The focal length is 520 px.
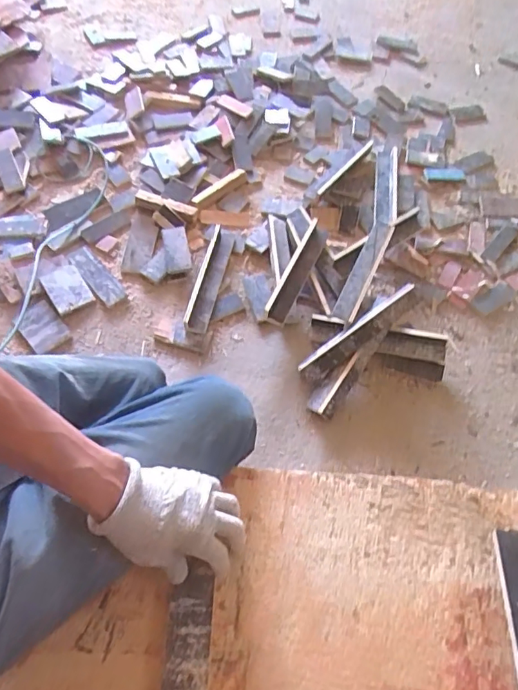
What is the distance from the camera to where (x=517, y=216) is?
170.8cm

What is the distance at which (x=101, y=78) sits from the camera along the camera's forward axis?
2083 millimetres

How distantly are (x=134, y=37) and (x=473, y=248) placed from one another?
1743mm

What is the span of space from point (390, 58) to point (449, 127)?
20.23 inches

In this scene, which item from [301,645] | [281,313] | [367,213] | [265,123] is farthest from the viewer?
[265,123]

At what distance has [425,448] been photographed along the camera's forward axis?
1363mm

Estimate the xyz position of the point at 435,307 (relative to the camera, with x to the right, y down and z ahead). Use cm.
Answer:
(53.8, -11.3, 157.4)

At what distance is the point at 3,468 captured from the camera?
20.80 inches

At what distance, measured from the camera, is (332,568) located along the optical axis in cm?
58.5

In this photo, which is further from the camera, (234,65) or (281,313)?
(234,65)

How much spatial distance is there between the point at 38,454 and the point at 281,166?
1.677m

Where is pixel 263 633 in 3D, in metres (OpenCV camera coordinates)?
(0.004, 0.308, 0.551)

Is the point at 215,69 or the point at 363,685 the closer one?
the point at 363,685

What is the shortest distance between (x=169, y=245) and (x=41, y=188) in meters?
0.573

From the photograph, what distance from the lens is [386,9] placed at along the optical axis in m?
2.303

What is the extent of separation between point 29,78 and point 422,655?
238.0 centimetres

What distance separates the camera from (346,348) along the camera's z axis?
55.38 inches

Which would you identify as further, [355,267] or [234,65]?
[234,65]

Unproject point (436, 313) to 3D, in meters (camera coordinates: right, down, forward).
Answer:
(0.539, -0.097, 1.567)

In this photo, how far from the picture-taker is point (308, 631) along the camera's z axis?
55.1 cm

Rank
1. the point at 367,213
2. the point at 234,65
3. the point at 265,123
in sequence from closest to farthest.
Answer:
1. the point at 367,213
2. the point at 265,123
3. the point at 234,65

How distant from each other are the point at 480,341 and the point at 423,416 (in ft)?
1.012

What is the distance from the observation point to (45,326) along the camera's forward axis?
151.9cm
